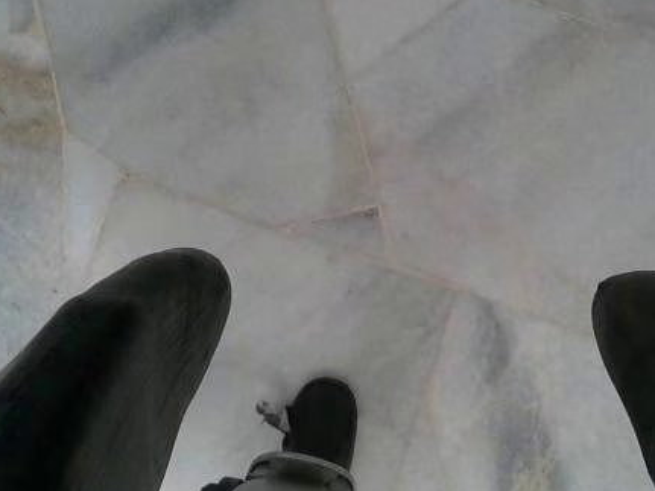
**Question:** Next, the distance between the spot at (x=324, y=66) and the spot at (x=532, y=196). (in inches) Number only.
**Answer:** 10.6

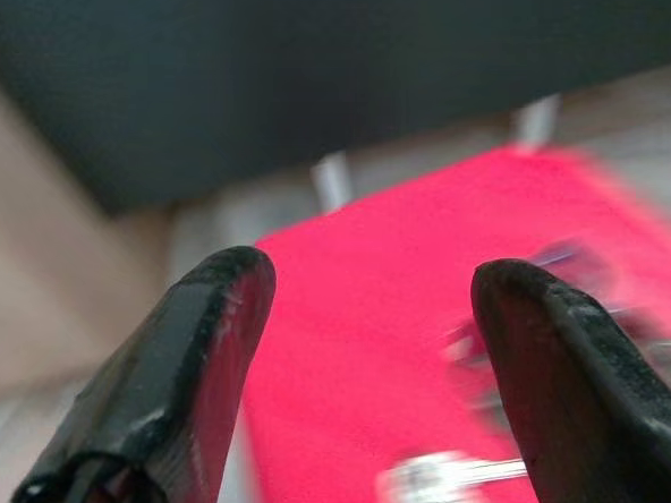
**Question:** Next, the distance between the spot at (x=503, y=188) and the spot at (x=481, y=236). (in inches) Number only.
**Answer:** 1.7

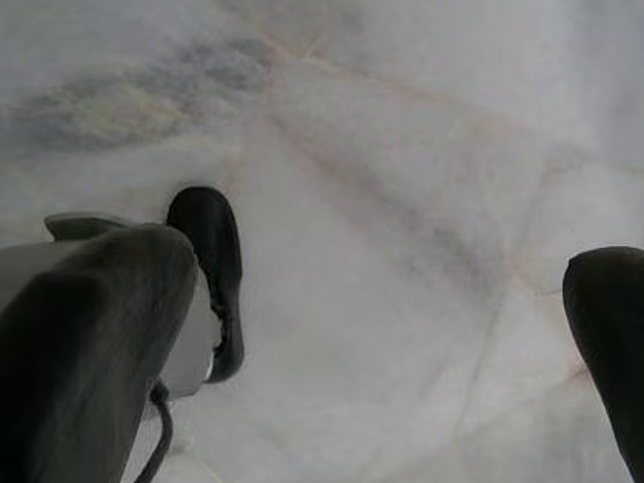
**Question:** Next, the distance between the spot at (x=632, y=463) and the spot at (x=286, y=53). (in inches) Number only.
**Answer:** 23.1

